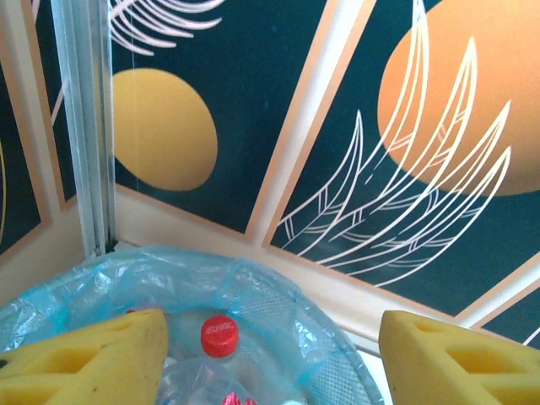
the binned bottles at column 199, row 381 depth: 21.4 centimetres
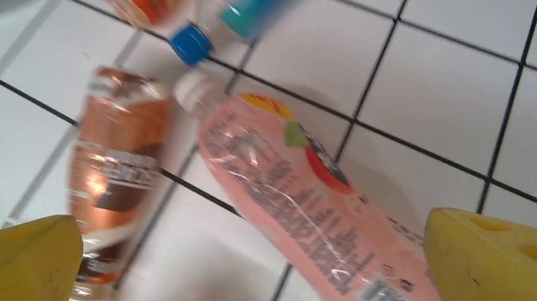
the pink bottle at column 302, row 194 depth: 20.1 centimetres
